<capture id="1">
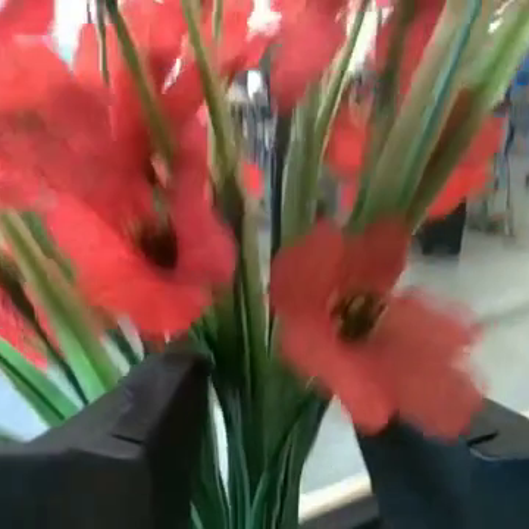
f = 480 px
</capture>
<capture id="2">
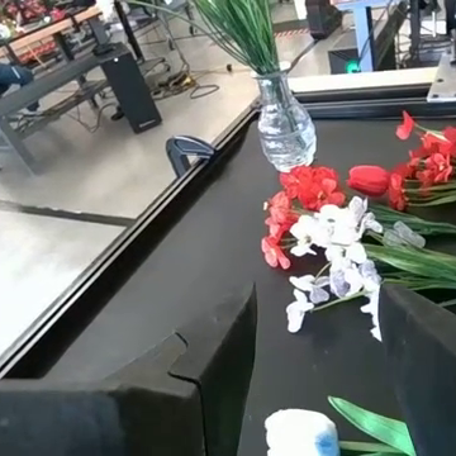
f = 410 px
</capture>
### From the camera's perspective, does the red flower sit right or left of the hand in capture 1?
Right

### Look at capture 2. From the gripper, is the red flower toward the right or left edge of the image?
Right

